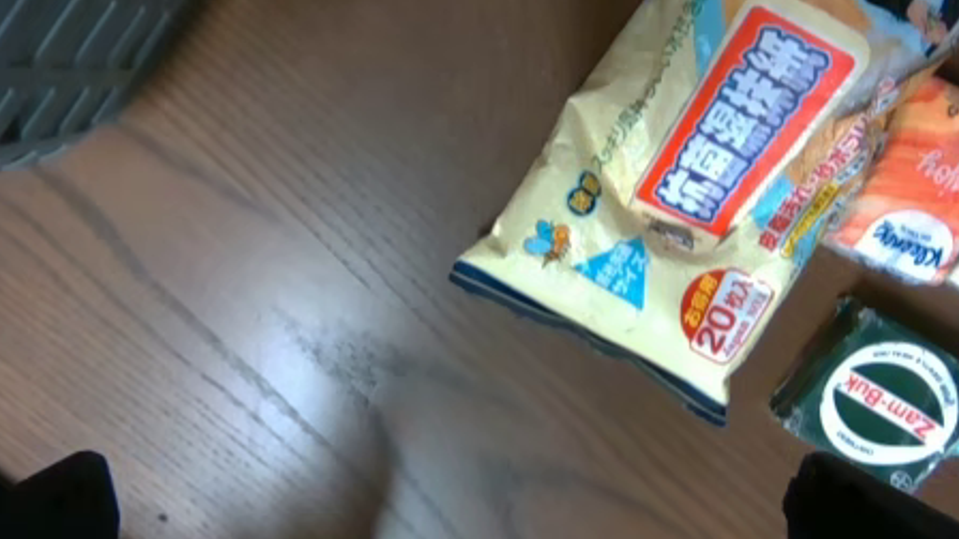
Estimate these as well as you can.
the orange tissue pack at (921, 185) sideways correction (millimetres; positive means right): 186
gap fingertips the yellow snack bag at (728, 144) (millimetres): 217
the round logo at (887, 401) offset from the jaw tips along pointing direction (millimetres): 161
required lateral move for the round logo at (887, 401): right
